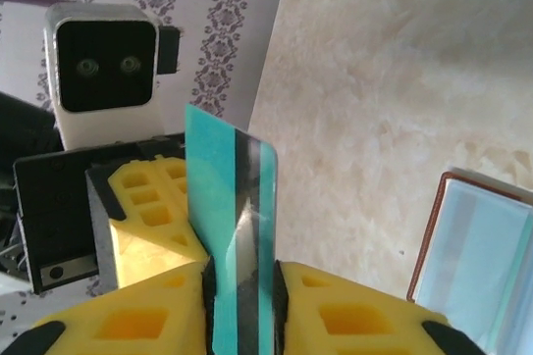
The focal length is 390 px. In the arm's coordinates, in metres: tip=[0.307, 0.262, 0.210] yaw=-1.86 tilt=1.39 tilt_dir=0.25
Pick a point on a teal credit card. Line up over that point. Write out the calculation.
Teal credit card: pixel (232, 165)
Where the gripper would land: right of the image
Error right in the image ~ 0.010 m (measured in the arm's xy plane; from this camera angle, the point appears left of the landing spot)
Error up in the image ~ 0.026 m
Image right, in the arm's axes = (cos(yaw), sin(yaw)) = (cos(-1.86), sin(-1.86)) = (-0.285, -0.958)
Image up, in the arm's axes = (-sin(yaw), cos(yaw)) = (0.958, -0.285)
Move = error right * image right + error up * image up = 0.010 * (-0.285, -0.958) + 0.026 * (0.958, -0.285) = (0.022, -0.017) m
New position = tip + move = (0.307, 0.262) + (0.022, -0.017) = (0.329, 0.245) m
Length of the move = sqrt(0.022**2 + (-0.017)**2) = 0.028 m
Lined up already (within 0.02 m)? 0.028 >= 0.02, so no
